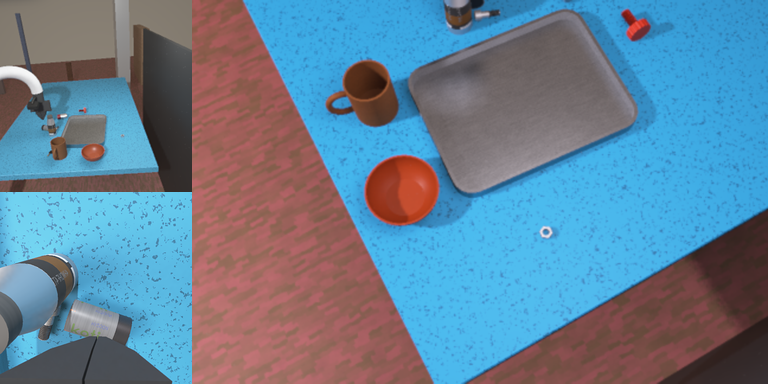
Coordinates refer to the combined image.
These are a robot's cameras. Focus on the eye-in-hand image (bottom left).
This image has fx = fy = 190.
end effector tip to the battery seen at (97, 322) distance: 58 millimeters
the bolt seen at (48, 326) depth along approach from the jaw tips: 73 millimeters
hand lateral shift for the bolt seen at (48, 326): 59 millimeters to the left
